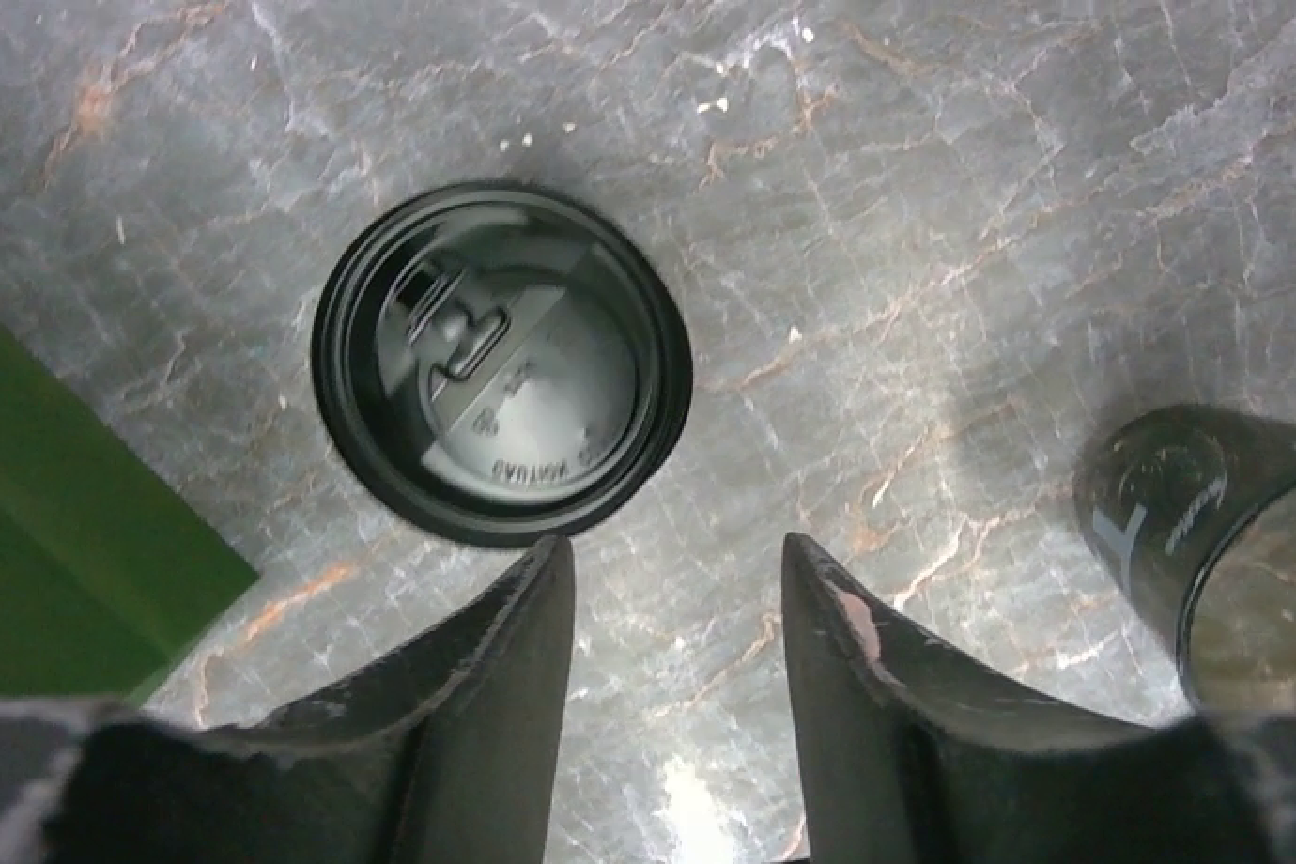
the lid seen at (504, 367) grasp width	9 centimetres
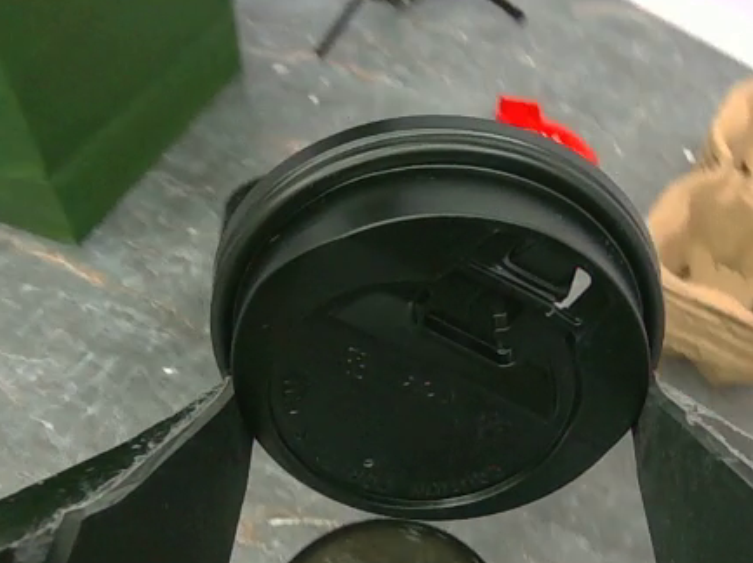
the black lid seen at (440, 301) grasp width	8 centimetres
